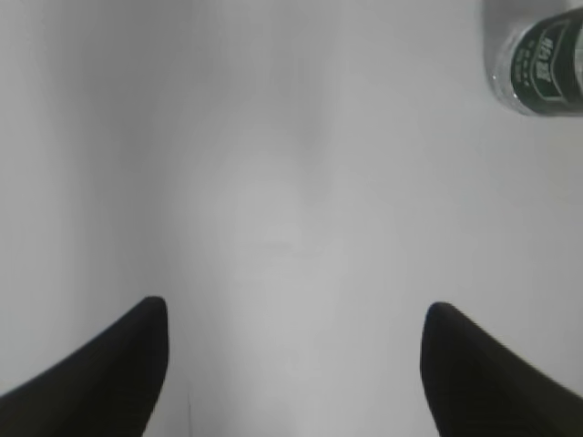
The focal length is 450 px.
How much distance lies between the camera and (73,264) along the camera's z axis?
319 mm

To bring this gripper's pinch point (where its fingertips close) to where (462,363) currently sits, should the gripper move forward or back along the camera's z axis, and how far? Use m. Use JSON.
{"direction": "back", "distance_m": 0.024}

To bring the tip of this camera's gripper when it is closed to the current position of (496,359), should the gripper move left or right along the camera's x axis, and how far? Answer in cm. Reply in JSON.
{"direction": "right", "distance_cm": 3.8}

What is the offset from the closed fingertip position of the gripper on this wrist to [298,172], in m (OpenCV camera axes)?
(0.000, -0.055, 0.184)

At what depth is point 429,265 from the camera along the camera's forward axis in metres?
0.307

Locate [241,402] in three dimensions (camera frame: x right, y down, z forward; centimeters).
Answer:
(-3.8, 14.3, 32.6)

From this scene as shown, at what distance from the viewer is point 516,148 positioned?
295mm

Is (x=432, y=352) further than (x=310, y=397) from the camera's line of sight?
No

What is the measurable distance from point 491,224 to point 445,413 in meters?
0.223

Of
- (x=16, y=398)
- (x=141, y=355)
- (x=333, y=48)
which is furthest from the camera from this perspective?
(x=333, y=48)

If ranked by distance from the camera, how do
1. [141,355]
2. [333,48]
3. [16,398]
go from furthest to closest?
[333,48]
[141,355]
[16,398]

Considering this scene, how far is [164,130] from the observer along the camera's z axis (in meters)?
0.304

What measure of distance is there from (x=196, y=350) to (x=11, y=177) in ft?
0.580

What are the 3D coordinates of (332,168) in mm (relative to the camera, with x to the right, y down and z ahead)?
(26, -25, 302)

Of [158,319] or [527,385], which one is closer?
[527,385]

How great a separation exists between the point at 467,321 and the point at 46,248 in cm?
30.3

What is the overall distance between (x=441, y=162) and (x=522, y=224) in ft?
0.225

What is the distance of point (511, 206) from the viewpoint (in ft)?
0.985

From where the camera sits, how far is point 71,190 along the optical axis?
0.312 metres

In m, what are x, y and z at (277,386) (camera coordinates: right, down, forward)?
(-0.012, 0.130, 0.323)

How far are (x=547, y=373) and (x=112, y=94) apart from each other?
13.95 inches

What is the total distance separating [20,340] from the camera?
32.8cm

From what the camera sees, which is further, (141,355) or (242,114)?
(242,114)

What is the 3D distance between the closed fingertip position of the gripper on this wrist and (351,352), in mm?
214

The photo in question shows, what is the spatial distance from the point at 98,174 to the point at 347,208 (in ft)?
0.567

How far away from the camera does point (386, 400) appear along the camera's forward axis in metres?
0.321

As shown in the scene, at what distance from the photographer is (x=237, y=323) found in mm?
319
